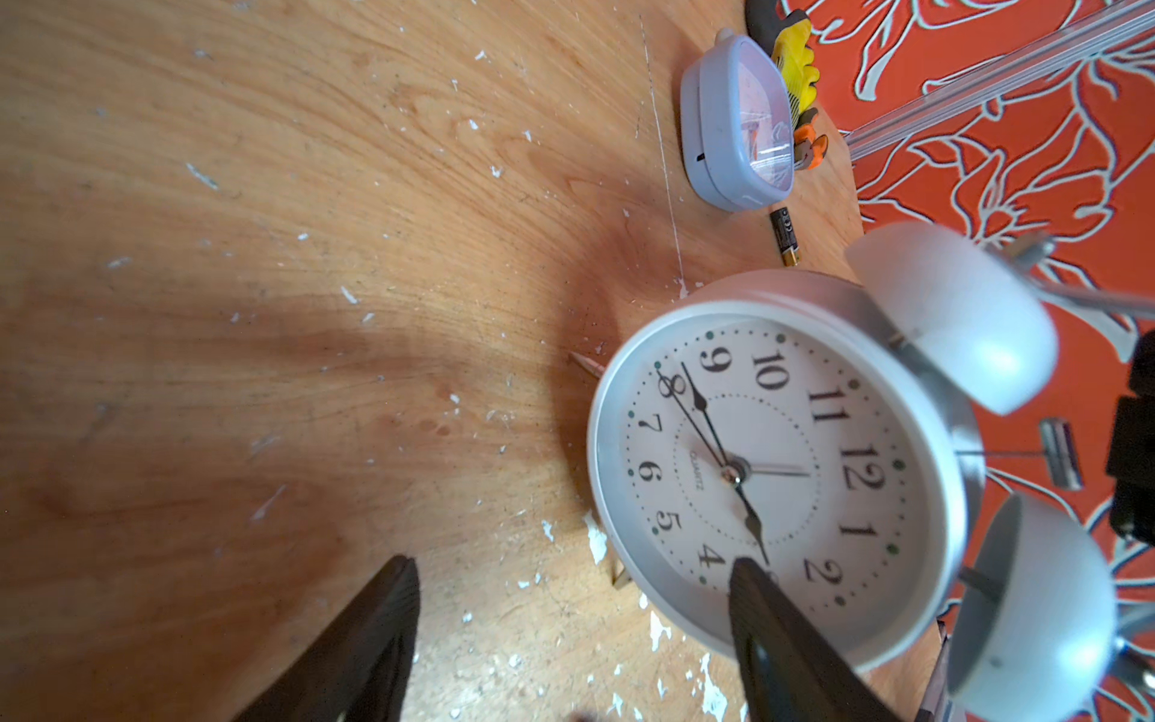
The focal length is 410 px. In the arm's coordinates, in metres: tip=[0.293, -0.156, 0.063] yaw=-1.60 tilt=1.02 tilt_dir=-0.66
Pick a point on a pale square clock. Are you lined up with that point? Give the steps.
Pale square clock: at (739, 121)
Where the gripper would land if lowered vertically: (482, 553)
Gap right in the picture: about 0.125 m
Gap up in the picture: about 0.208 m
Picture right, in the arm's axes = (cos(yaw), sin(yaw)) = (cos(-1.60), sin(-1.60)) = (-0.029, -1.000)
Picture up, in the arm's axes = (-sin(yaw), cos(yaw)) = (1.000, -0.029)
Move = gap right * picture right + gap up * picture up = 0.125 * (-0.029, -1.000) + 0.208 * (1.000, -0.029) = (0.204, -0.131) m
Goal = tip + move = (0.293, -0.156) + (0.204, -0.131) = (0.497, -0.287) m
Distance to move = sqrt(0.204^2 + (-0.131)^2) = 0.242 m
Lined up (within 0.02 m)? 0.242 >= 0.02, so no
